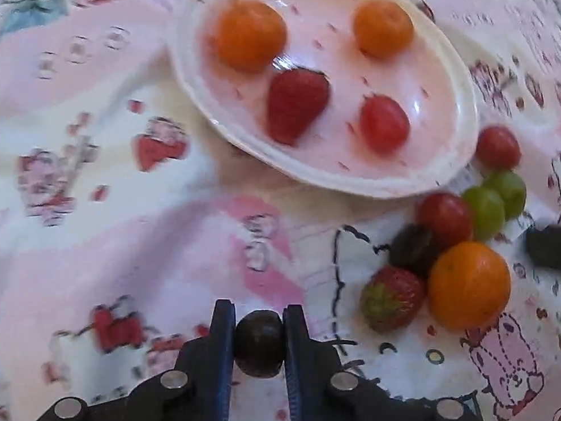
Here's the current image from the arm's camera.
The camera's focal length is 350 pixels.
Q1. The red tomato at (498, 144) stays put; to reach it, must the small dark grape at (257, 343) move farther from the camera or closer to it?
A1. farther

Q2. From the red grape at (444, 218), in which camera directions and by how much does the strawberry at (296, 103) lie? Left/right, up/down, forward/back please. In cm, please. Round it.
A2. 8 to the left, 6 up, 1 forward

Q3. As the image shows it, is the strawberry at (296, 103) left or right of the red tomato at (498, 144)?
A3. left

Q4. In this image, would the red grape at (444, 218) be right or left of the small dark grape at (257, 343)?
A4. right

